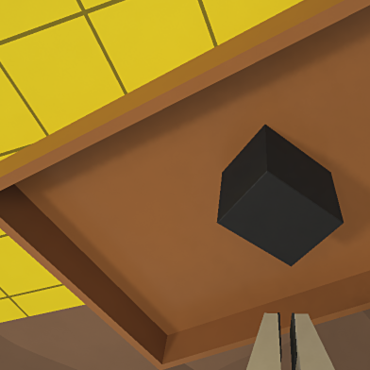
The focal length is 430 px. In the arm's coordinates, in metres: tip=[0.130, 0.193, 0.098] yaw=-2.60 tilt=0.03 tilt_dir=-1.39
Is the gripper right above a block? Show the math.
Block: at (278, 197)
Where the gripper would land: (277, 219)
Gap right in the image ≈ -0.001 m
Gap up in the image ≈ 0.011 m
Image right, in the arm's axes = (cos(yaw), sin(yaw)) = (cos(-2.60), sin(-2.60)) = (-0.857, -0.516)
Image up, in the arm's axes = (-sin(yaw), cos(yaw)) = (0.516, -0.857)
Move = gap right × image right + gap up × image up = -0.001 × (-0.857, -0.516) + 0.011 × (0.516, -0.857) = (0.007, -0.009) m
Target = tip + move = (0.130, 0.193) + (0.007, -0.009) = (0.137, 0.184) m
Length of the move = √(0.007² + (-0.009)²) = 0.011 m
Lined up (within 0.02 m)? 0.011 < 0.02, so yes
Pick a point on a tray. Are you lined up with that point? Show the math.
Tray: at (351, 100)
Where the gripper would land: (277, 219)
Gap right in the image ≈ 0.030 m
Gap up in the image ≈ 0.032 m
Image right, in the arm's axes = (cos(yaw), sin(yaw)) = (cos(-2.60), sin(-2.60)) = (-0.857, -0.516)
Image up, in the arm's axes = (-sin(yaw), cos(yaw)) = (0.516, -0.857)
Move = gap right × image right + gap up × image up = 0.030 × (-0.857, -0.516) + 0.032 × (0.516, -0.857) = (-0.009, -0.043) m
Target = tip + move = (0.130, 0.193) + (-0.009, -0.043) = (0.121, 0.150) m
Length of the move = √((-0.009)² + (-0.043)²) = 0.044 m
Lined up (within 0.02 m)? 0.044 ≥ 0.02, so no
